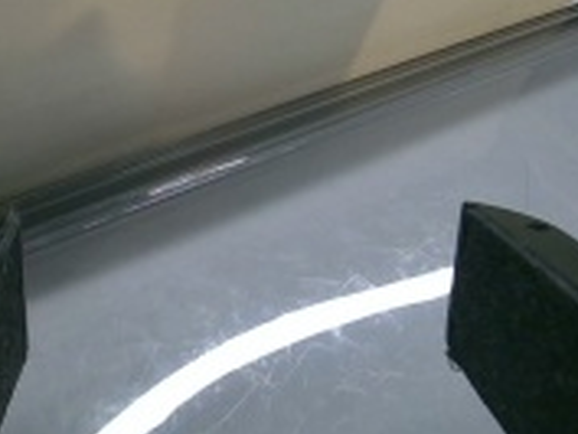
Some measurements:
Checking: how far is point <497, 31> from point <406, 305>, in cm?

10.4

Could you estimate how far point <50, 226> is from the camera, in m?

0.142

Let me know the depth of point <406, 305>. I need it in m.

0.155

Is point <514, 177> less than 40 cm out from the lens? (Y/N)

Y

